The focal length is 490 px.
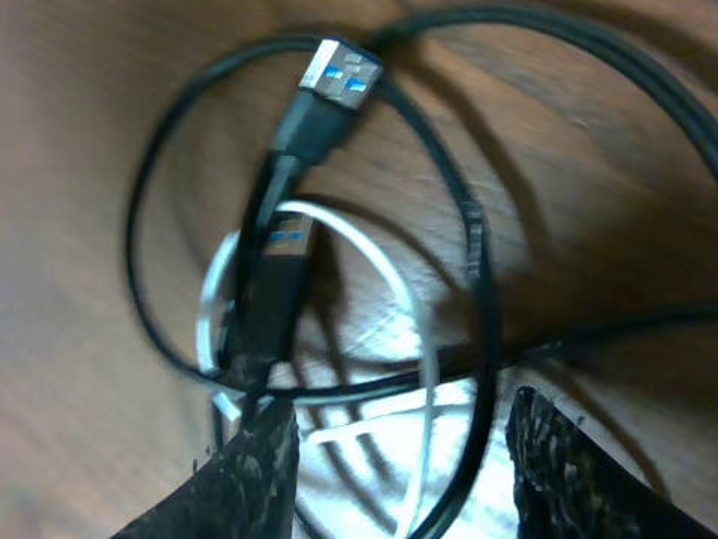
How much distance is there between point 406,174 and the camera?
0.119 metres

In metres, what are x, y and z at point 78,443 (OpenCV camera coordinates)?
(-0.108, 0.068, 0.195)

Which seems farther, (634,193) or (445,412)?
(445,412)

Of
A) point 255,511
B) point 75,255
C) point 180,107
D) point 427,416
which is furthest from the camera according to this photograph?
point 75,255

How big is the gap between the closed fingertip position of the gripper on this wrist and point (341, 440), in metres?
0.044

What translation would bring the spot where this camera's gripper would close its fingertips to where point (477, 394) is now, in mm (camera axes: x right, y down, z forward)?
(22, -5, 18)

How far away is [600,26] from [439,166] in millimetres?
43

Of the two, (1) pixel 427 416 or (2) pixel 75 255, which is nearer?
(1) pixel 427 416

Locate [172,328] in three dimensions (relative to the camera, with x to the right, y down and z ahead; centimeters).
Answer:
(-6.0, 1.9, 16.3)

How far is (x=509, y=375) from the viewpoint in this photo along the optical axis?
111 millimetres

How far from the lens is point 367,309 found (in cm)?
12.8

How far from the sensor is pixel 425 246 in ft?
0.388

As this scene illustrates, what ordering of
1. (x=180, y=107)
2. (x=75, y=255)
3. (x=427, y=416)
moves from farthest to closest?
(x=75, y=255), (x=180, y=107), (x=427, y=416)

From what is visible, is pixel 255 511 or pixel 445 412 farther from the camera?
pixel 445 412

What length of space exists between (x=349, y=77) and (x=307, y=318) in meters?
0.064

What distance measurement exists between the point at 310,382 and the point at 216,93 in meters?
0.088

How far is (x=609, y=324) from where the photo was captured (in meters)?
0.100

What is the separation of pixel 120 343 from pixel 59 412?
51mm

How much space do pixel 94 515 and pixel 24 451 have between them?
4.7 centimetres

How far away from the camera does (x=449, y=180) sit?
0.111 metres

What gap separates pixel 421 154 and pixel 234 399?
0.088 m

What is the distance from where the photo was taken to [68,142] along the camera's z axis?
17.8 centimetres

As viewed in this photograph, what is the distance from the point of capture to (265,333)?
5.27 inches

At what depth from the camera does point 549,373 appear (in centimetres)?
10.7

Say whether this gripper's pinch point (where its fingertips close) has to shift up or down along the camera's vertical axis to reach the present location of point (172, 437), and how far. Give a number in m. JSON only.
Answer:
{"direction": "down", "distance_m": 0.023}

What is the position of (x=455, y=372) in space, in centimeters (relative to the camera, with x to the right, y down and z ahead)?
(2.4, 2.5, 11.8)

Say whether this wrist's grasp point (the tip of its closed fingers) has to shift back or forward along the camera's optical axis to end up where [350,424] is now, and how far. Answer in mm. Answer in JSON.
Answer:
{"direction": "forward", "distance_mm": 39}
